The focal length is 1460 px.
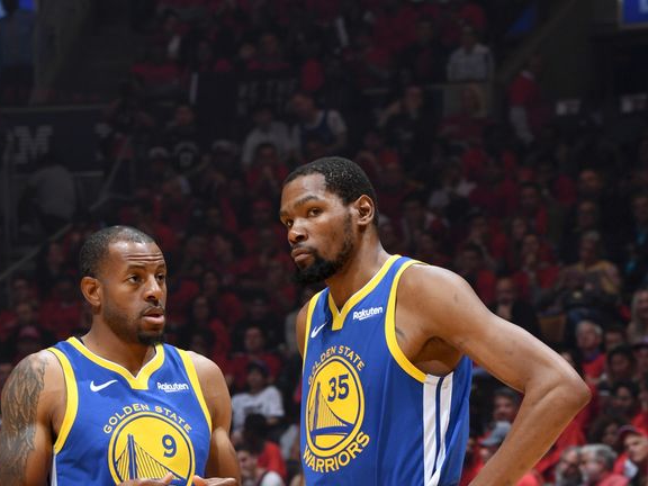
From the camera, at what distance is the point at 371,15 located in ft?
57.2

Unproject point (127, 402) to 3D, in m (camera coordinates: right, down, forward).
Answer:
(-0.62, 0.50, 4.62)

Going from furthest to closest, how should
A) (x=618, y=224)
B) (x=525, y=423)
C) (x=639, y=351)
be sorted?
(x=618, y=224), (x=639, y=351), (x=525, y=423)

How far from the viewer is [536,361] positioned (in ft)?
12.9

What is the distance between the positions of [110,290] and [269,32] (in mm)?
12741

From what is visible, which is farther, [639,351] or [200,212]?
[200,212]

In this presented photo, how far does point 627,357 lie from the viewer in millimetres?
10681

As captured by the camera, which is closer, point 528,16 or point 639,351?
point 639,351

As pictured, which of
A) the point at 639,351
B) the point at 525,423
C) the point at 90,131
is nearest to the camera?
the point at 525,423

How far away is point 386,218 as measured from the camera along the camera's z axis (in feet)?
45.9

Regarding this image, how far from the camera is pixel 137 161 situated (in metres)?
16.5

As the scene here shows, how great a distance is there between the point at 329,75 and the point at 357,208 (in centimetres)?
1178

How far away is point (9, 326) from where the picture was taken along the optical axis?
45.3ft

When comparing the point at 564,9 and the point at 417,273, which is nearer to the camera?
the point at 417,273

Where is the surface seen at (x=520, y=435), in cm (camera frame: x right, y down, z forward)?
(52, 51, 390)

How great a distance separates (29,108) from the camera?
1700 cm

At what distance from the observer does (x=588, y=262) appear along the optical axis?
12.3 m

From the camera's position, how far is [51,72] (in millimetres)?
18236

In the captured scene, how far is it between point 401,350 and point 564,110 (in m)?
12.1

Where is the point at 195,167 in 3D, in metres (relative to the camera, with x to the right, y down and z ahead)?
(-1.40, -0.83, 15.89)

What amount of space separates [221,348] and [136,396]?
8443mm

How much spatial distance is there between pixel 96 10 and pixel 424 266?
15689 mm

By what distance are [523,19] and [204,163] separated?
5.22 metres
